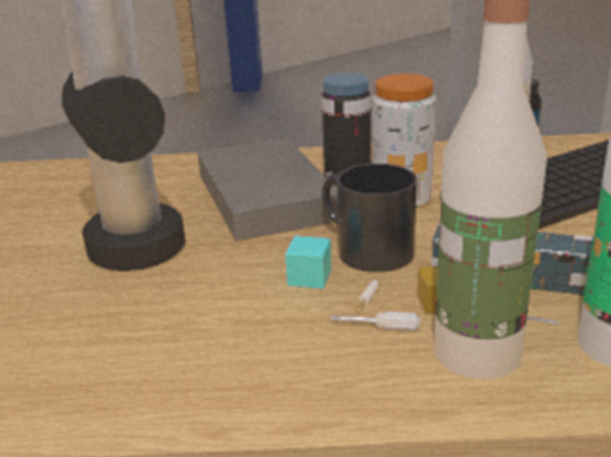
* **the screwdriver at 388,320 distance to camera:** 67 cm
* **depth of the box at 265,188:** 89 cm
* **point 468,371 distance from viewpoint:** 61 cm
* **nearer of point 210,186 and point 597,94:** point 210,186
